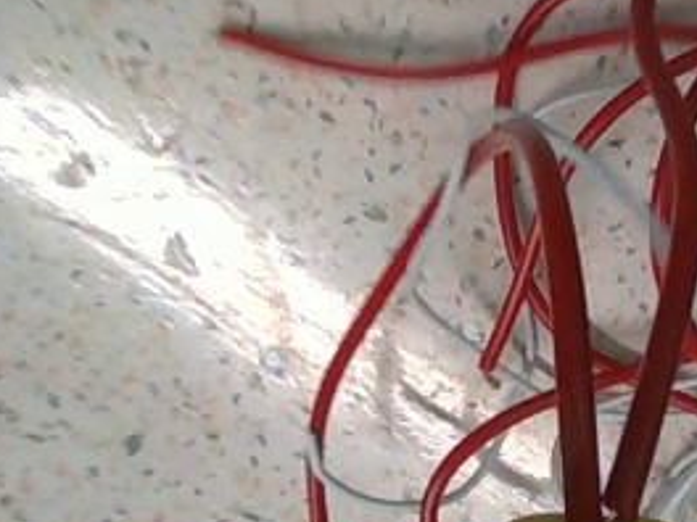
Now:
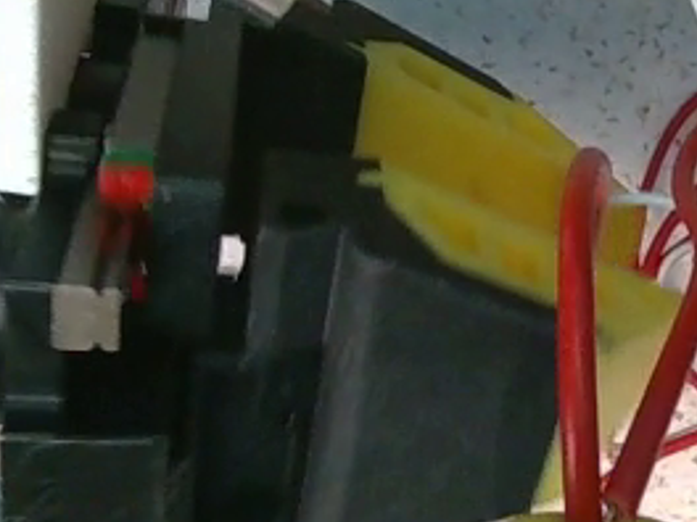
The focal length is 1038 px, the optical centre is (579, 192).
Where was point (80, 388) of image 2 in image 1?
out of view
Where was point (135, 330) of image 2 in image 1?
out of view
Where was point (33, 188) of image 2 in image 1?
out of view
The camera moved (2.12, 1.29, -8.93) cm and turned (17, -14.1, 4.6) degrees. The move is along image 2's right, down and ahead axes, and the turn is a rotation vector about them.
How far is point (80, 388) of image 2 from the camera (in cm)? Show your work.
In image 1: out of view, so can't triangulate
Estimated depth: about 12.4 cm
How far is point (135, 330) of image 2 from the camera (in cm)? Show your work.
In image 1: out of view, so can't triangulate
Estimated depth: about 12.8 cm
